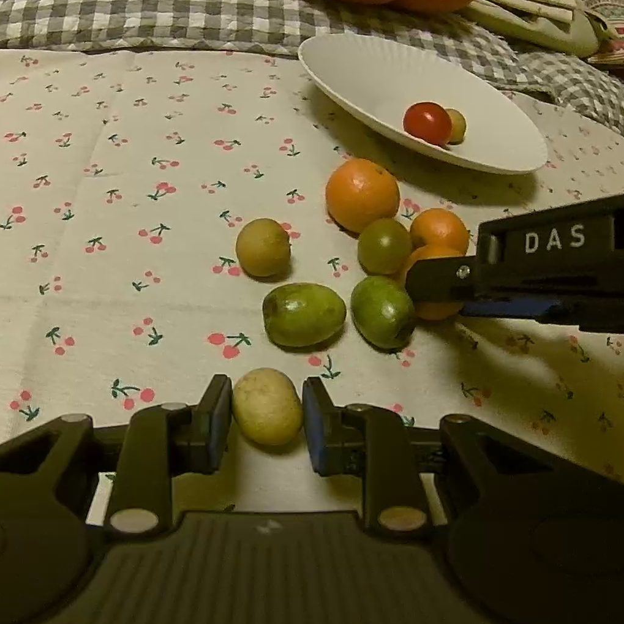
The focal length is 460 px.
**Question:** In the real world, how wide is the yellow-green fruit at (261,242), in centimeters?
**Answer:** 2.5 cm

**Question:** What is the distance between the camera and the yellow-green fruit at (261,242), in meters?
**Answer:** 0.206 m

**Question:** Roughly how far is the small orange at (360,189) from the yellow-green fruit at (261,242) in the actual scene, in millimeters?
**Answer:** 62 mm

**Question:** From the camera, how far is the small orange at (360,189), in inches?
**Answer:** 8.9 in

